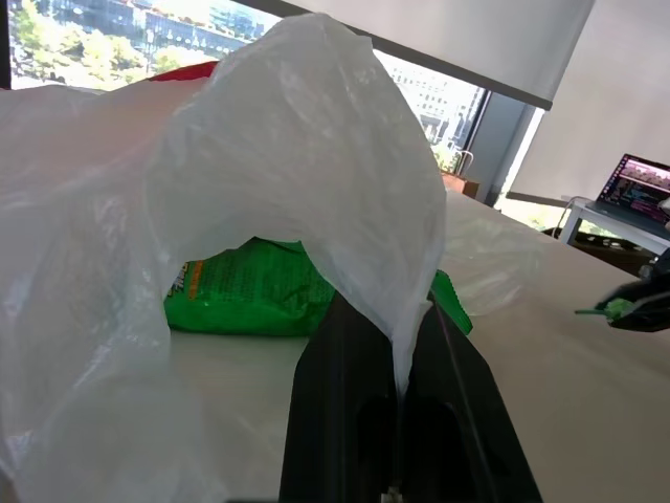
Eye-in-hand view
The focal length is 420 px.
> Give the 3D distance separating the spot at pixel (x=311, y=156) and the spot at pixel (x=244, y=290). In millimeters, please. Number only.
157
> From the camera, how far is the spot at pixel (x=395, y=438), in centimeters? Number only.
6.3
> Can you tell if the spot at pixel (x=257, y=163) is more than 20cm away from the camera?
No.
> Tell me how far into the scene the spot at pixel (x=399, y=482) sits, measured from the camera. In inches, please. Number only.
2.5
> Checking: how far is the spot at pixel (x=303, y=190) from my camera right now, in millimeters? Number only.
83
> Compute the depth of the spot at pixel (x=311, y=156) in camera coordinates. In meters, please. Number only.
0.084
